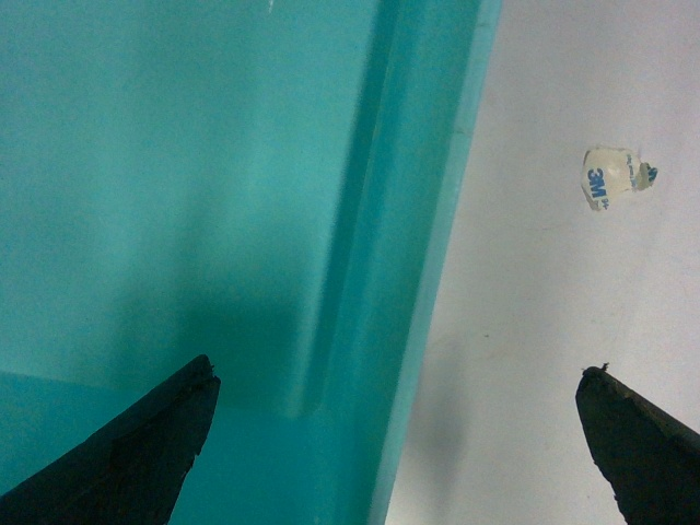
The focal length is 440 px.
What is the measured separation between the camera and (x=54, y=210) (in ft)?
0.562

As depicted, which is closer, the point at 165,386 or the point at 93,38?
the point at 165,386

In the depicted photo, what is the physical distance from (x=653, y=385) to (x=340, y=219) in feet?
0.529

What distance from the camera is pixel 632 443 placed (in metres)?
0.084

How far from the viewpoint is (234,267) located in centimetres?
18.0

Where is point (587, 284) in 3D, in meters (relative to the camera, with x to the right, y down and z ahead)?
(0.100, 0.005, 0.191)

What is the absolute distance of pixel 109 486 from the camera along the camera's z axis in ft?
0.217

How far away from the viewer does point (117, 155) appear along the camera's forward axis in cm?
17.1

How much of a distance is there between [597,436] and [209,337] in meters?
0.144

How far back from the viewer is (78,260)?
0.174m

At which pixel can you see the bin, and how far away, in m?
[196, 163], 0.174 m

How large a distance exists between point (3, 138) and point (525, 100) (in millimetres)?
206

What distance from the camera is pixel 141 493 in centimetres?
7.5

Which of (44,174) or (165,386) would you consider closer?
(165,386)

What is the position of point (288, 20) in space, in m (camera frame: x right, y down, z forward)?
(-0.028, -0.099, 0.170)

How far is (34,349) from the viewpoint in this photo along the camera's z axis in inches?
6.98
